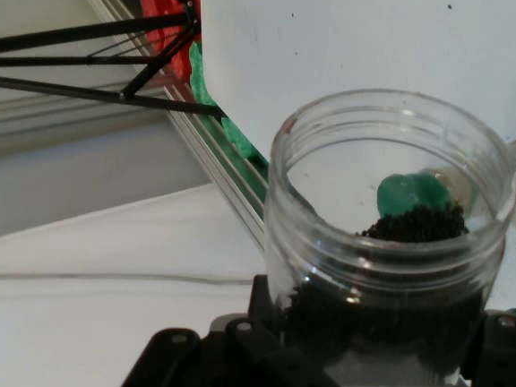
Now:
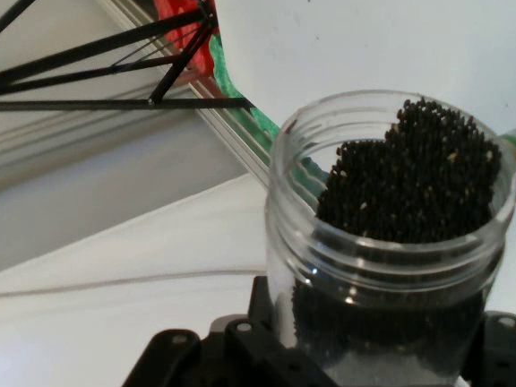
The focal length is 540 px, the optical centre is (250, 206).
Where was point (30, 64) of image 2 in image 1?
[3, 40]
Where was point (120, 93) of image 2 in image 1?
[92, 85]
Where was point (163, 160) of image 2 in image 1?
[126, 159]
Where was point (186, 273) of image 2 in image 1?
[134, 275]
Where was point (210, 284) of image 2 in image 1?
[158, 289]
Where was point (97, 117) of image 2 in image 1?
[64, 106]
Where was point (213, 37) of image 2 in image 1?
[194, 43]
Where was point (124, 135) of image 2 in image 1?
[89, 128]
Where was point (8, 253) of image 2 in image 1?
out of view
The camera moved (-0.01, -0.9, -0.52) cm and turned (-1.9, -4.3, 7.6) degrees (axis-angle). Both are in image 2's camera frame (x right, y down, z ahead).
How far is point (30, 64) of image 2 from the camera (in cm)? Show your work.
In image 1: (3, 40)
Lens distortion: small
Corrected for the turn = (3, 40) rotated by (1.9, 4.3, -7.6) degrees = (28, 57)
Parallax in y = 57 - 64 = -7 px, too small to triangulate
Depth by eye ≈ 85.5 cm
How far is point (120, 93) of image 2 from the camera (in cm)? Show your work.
In image 1: (92, 85)
Lens distortion: small
Corrected for the turn = (92, 85) rotated by (1.9, 4.3, -7.6) degrees = (119, 88)
Parallax in y = 88 - 93 = -5 px, too small to triangulate
Depth by eye ≈ 117.6 cm
